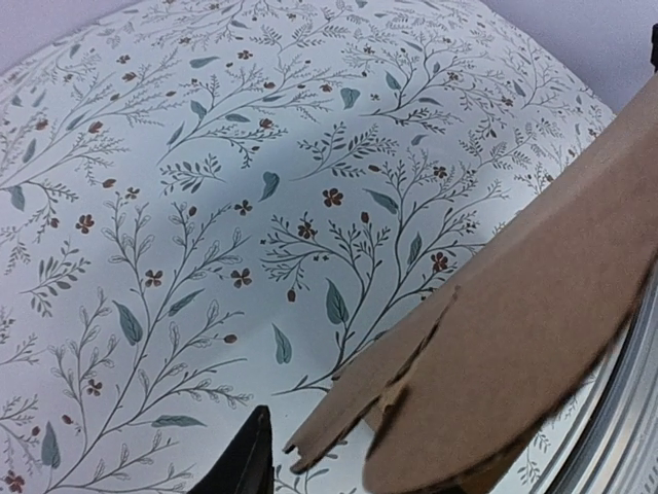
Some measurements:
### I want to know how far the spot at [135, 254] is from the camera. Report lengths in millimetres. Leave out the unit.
226

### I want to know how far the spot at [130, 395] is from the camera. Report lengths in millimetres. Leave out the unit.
186

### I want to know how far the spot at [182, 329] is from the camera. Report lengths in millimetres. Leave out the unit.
211

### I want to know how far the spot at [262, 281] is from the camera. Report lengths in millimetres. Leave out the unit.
233

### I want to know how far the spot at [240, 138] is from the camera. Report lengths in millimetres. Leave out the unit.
282

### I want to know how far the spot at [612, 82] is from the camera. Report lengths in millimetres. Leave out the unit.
447

